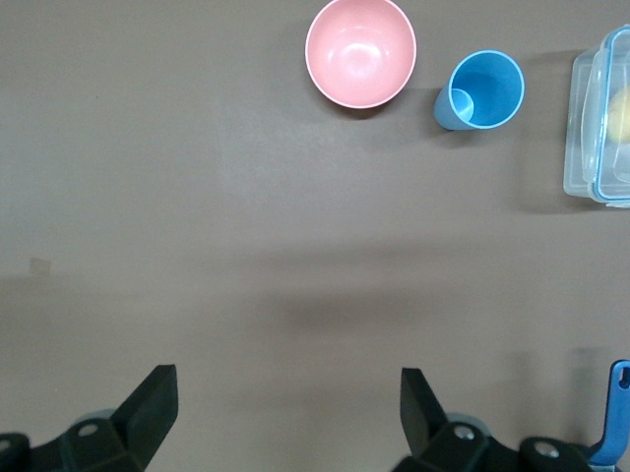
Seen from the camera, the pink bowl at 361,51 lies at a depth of 496mm.
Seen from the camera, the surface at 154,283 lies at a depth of 558mm.
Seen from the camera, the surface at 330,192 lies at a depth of 536mm.
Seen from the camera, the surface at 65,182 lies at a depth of 540mm.
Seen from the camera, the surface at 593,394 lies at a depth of 570mm.
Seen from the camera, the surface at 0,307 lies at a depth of 566mm.
